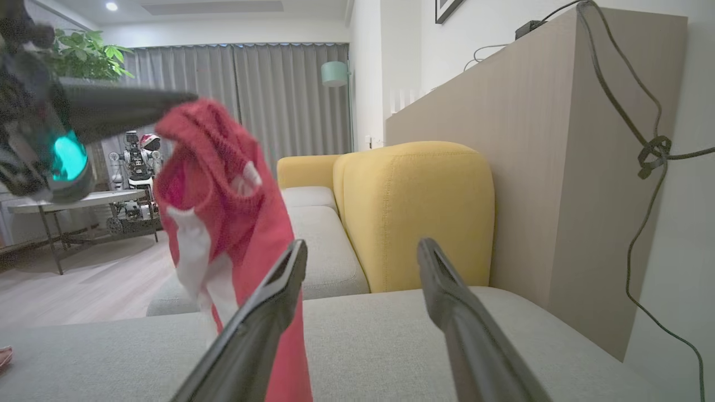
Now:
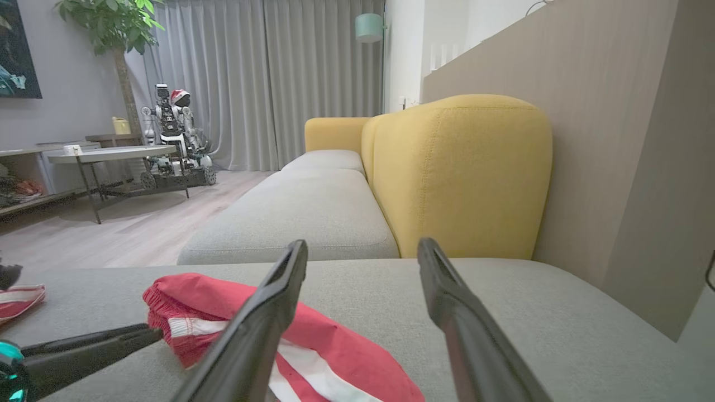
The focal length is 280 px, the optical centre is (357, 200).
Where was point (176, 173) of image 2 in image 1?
[145, 217]
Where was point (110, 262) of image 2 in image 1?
[72, 317]
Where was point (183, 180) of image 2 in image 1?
[152, 223]
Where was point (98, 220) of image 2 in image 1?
[60, 270]
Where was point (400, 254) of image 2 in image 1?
[369, 289]
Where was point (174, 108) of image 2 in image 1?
[143, 152]
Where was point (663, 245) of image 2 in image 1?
[594, 265]
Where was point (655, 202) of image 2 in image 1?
[580, 229]
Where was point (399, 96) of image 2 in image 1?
[365, 136]
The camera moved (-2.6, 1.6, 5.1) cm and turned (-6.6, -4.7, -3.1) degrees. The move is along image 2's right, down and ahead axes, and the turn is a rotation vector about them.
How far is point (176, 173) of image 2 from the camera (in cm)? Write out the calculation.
In image 1: (145, 217)
Lens distortion: small
With the camera's turn undone = (145, 217) rotated by (6.6, 4.7, 3.1) degrees = (179, 174)
Disparity in x = 179 − 176 = 3 px, too small to triangulate
Estimated depth ≈ 267.7 cm
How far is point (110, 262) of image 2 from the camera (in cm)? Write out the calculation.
In image 1: (72, 317)
Lens distortion: too large to triangulate
Estimated depth ≈ 129.0 cm
